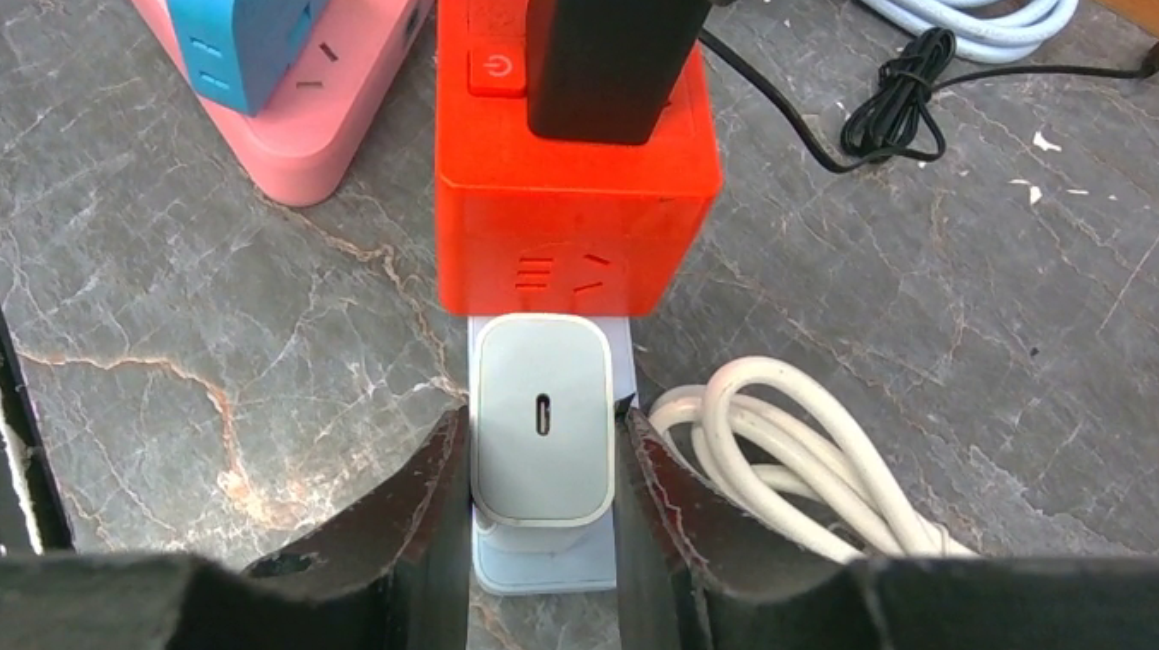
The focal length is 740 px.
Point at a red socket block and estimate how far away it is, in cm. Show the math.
Location: (570, 218)
Endpoints: (437, 144), (716, 147)
Apparent size = √((716 − 437)² + (147 − 144)²) = 279 px
Physical size ≈ 5.7 cm
Depth = focal length × physical size / apparent size = 740 × 5.7 / 279 = 15.1 cm
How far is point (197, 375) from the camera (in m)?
0.220
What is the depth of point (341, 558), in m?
0.076
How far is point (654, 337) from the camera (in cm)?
23.6
